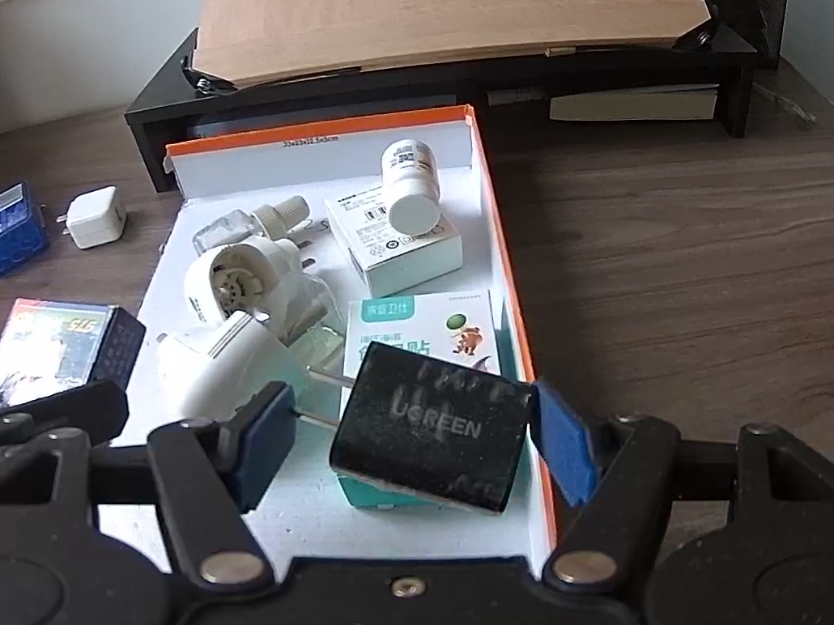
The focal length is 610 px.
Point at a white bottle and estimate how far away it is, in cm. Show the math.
Pixel: (407, 183)
Edge pixels: (381, 188), (440, 188)
Span in the image = 440 − 381 = 59 px
True span ≈ 3.2 cm
Depth = focal length × true span ÷ span in the image = 610 × 3.2 ÷ 59 = 33.1 cm
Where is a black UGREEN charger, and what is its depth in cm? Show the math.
Pixel: (429, 424)
Edge pixels: (345, 405), (521, 453)
Span in the image = √((521 − 345)² + (453 − 405)²) = 182 px
True span ≈ 4.0 cm
Depth = focal length × true span ÷ span in the image = 610 × 4.0 ÷ 182 = 13.4 cm
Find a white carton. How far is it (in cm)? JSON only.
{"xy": [398, 243], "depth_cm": 33.3}
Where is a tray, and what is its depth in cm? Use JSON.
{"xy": [502, 248], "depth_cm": 28.8}
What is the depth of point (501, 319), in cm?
28.2
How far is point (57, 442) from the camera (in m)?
0.080
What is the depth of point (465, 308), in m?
0.283
